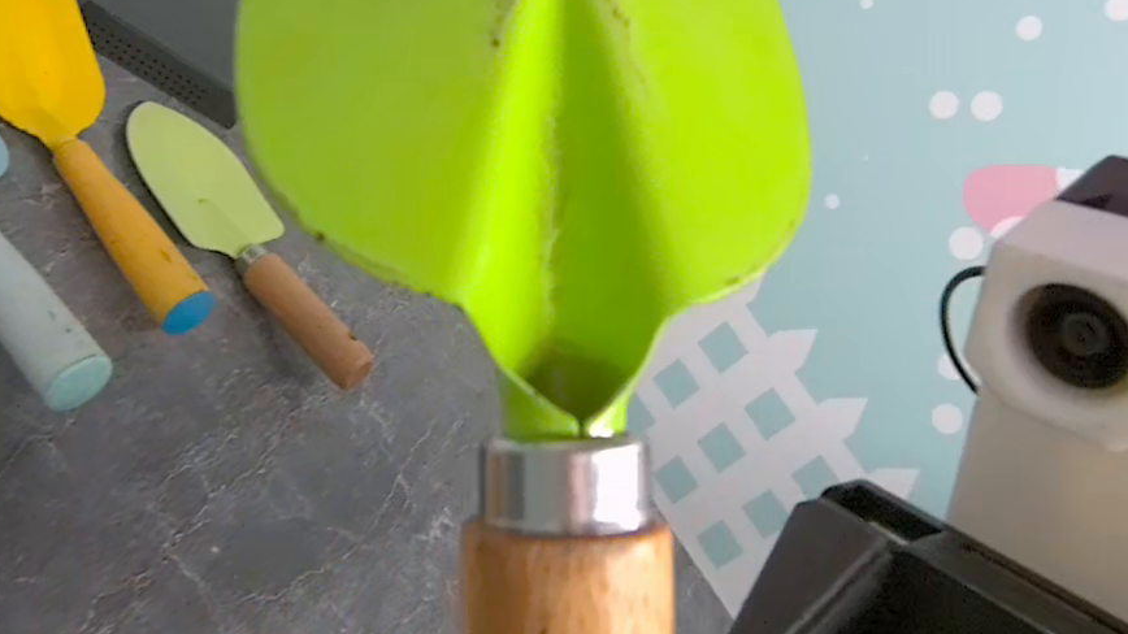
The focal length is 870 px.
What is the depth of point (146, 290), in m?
0.387
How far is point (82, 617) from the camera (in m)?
0.300
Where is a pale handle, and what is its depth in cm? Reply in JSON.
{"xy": [65, 367], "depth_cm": 31.2}
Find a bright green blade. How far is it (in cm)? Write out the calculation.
Position in the image: (212, 199)
Opposite edges: (145, 102), (246, 249)
Span in pixels = sqrt((246 - 145)^2 + (249 - 102)^2) = 178 px
Actual span: about 9.6 cm
Depth = focal length * actual span / span in pixels = 870 * 9.6 / 178 = 46.9 cm
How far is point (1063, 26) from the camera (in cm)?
58.7
